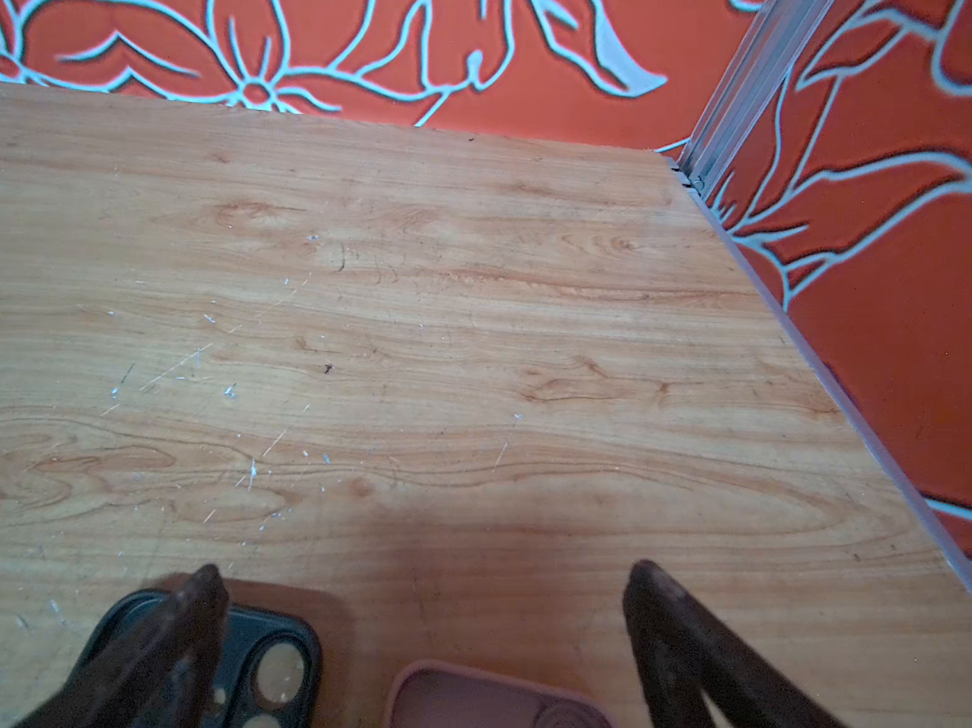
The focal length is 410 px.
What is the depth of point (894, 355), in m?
0.27
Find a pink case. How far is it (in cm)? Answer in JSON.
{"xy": [489, 699], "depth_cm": 13.6}
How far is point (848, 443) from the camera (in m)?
0.22
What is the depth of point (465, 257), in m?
0.28
